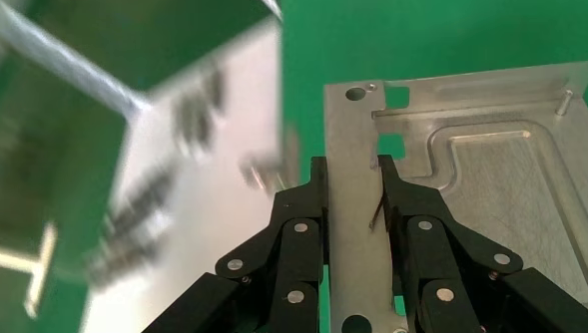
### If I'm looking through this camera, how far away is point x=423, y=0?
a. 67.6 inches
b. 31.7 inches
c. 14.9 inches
c

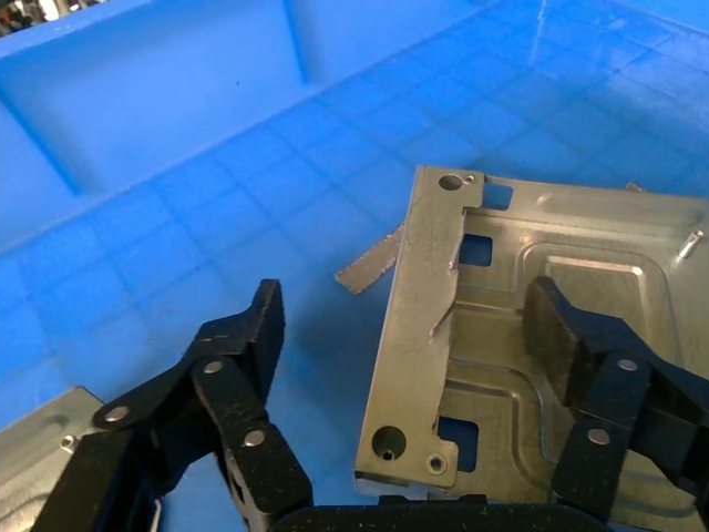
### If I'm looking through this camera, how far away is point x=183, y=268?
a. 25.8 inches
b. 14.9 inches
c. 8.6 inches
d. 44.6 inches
c

